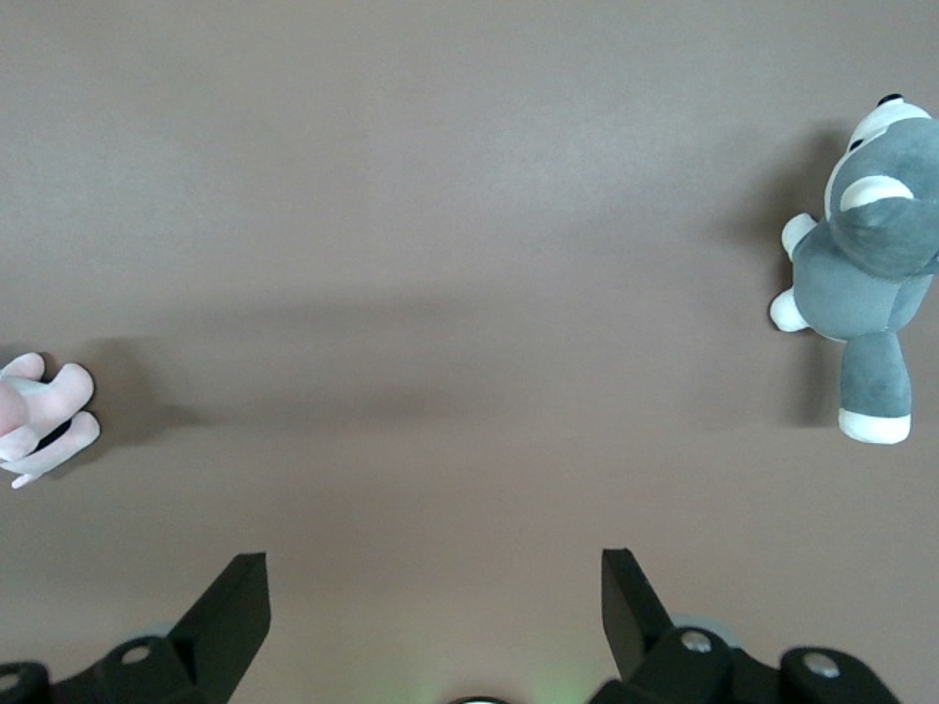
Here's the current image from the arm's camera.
Prompt: Please estimate the fingertips' distance from the toy located at (x=866, y=264).
Response: about 438 mm

